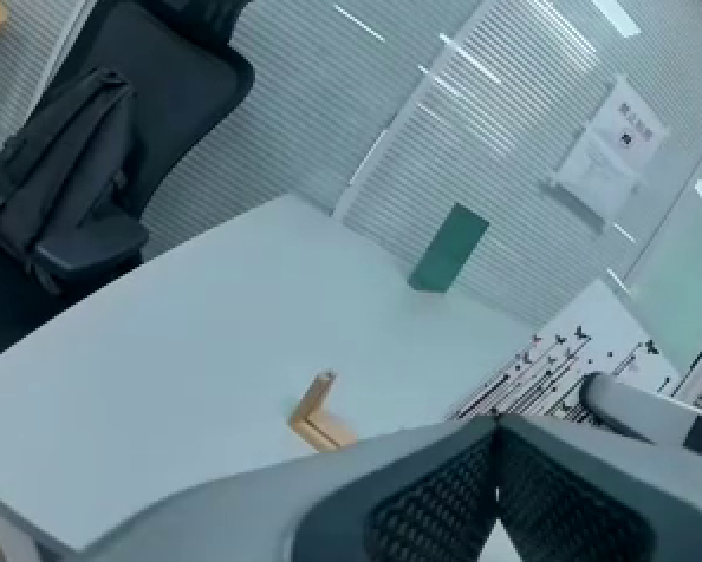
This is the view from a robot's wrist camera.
<question>What's the distance to the holder at pixel <315, 412> from the camera position? Tell me briefly.</question>
<answer>Maybe 0.370 metres.</answer>
<question>What's the distance to the spot at pixel <223, 319> from the camera position? Tell me briefly.</question>
<answer>Maybe 0.464 metres.</answer>
<question>What's the distance to the spot at pixel <533, 242> from the camera position? Tell me briefly.</question>
<answer>Maybe 1.114 metres.</answer>
<question>What's the distance to the spot at pixel <209, 29> from the camera position? Tell me briefly.</question>
<answer>Maybe 0.791 metres.</answer>
<question>What's the distance to the spot at pixel <618, 355> from the camera position? Tell me briefly.</question>
<answer>Maybe 0.170 metres.</answer>
<question>What's the distance to the spot at pixel <421, 55> from the camera position? Tell me briefly.</question>
<answer>Maybe 0.960 metres.</answer>
<question>Find which of the spot at pixel <360, 421> and the spot at pixel <689, 12> lies farther from the camera. Tell me briefly.</question>
<answer>Probably the spot at pixel <689, 12>.</answer>
<question>In the actual world, the spot at pixel <223, 319> is how far from the holder at pixel <315, 412>? Tell me briefly.</question>
<answer>That's roughly 0.171 metres.</answer>
